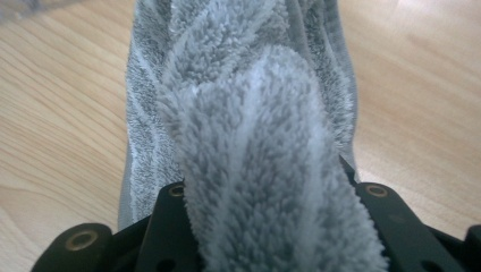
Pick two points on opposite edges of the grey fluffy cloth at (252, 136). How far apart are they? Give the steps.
Real size ≈ 13.4 cm
Endpoints: (128, 136), (352, 136)
Apparent size = 352 - 128 = 224 px
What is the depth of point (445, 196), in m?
0.144
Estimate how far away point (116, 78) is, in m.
0.167
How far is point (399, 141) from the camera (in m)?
0.153
